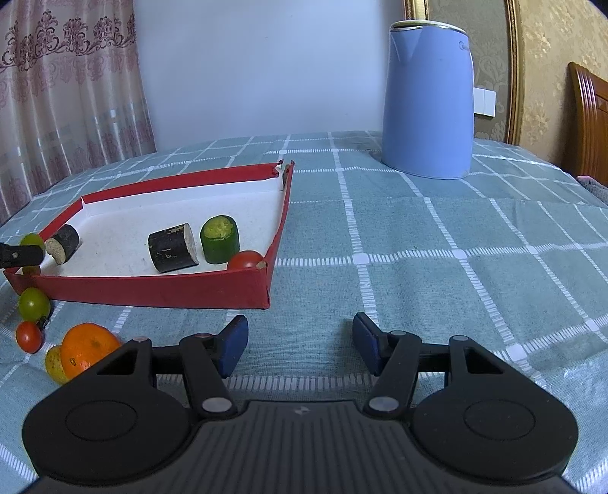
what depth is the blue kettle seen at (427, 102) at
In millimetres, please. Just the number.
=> 309
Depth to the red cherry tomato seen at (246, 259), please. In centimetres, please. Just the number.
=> 19.0
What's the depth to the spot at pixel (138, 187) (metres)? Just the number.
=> 0.326
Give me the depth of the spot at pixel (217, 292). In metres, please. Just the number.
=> 0.173
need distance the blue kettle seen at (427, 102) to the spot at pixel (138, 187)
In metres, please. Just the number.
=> 0.398
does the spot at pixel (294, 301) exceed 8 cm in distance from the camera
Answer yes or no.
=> Yes.
